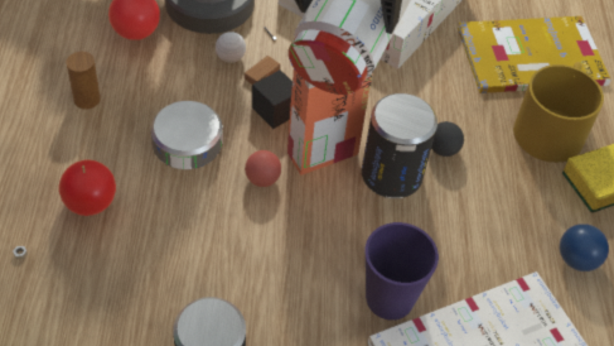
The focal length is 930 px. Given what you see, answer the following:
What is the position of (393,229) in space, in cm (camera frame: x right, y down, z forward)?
(9.0, 5.8, 96.6)

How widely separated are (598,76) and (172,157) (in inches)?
22.34

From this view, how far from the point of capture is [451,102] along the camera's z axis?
1191mm

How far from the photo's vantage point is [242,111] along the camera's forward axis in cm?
116.0

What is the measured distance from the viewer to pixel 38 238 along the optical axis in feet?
3.381

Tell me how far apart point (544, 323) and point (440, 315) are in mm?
109

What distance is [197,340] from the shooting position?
83.6cm

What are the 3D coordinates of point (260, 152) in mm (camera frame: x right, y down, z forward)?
(-54, -24, 1072)

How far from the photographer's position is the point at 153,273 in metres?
1.013

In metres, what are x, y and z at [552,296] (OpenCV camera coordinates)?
(0.263, 0.131, 1.010)

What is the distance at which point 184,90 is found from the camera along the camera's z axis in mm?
1175

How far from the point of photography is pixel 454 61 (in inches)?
48.67

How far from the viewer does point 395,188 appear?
107.3cm

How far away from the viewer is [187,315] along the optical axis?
0.850m
